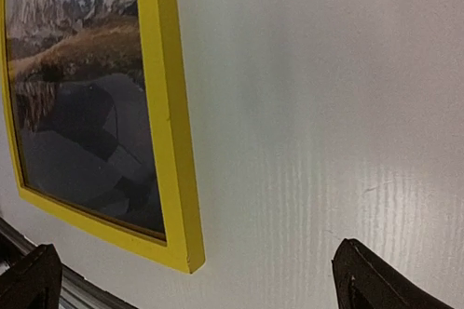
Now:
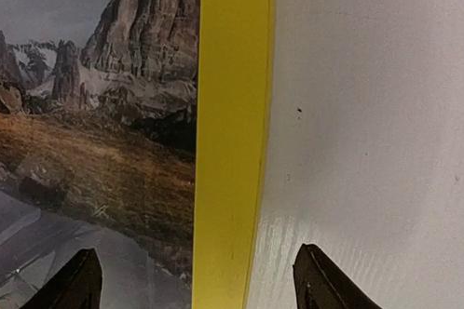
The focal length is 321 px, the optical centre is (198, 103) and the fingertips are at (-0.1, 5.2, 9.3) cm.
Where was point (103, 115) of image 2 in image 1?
[112, 14]
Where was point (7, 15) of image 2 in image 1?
out of view
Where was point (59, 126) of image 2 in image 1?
[97, 27]
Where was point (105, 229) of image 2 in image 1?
[115, 74]
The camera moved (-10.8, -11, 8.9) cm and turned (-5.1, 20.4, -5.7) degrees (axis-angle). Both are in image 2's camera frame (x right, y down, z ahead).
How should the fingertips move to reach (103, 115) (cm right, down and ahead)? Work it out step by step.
Match in image 1: (112, 14)
Lens distortion: too large to triangulate
Depth ≈ 11.4 cm
Right of the camera = (x - centre x) × depth / focal length = (103 - 198) × 11.4 / 321 = -3.4 cm
Down from the camera = (y - centre y) × depth / focal length = (115 - 103) × 11.4 / 321 = 0.4 cm
Offset = (right, down, depth) - fingertips = (-3.4, 0.4, 11.4) - (-0.1, 5.2, 9.3) = (-3.3, -4.8, 2.1) cm
Would the fingertips close on that exact spot? no
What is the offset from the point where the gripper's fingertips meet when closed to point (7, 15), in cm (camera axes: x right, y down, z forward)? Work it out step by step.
Match in image 1: out of view, so can't triangulate
Depth ≈ 12.0 cm
Right of the camera ≈ -8.4 cm
Down from the camera ≈ -3.9 cm
Offset = (right, down, depth) - fingertips = (-8.4, -3.9, 12.0) - (-0.1, 5.2, 9.3) = (-8.3, -9.1, 2.7) cm
Would the fingertips close on that exact spot? no
